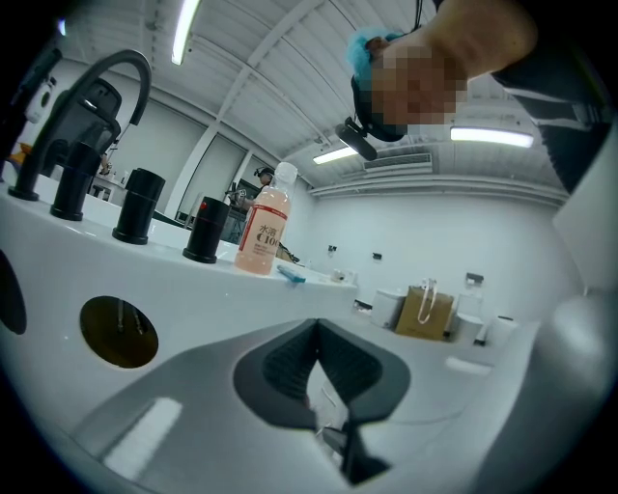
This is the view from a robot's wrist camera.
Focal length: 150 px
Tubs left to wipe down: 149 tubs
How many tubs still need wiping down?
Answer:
There are 149 tubs left to wipe down.
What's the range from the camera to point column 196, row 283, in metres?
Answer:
0.14
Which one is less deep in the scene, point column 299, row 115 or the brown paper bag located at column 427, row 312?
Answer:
brown paper bag located at column 427, row 312
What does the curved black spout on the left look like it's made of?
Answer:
It looks like it's made of metal with a black finish.
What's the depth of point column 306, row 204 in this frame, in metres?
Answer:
3.87
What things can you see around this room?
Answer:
a tub, black faucet and knobs, a bottle, a brown bag, ceiling lights, people
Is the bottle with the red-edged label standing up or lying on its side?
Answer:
standing upright
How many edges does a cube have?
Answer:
A cube has 12 edges.
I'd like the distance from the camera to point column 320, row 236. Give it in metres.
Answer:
3.65
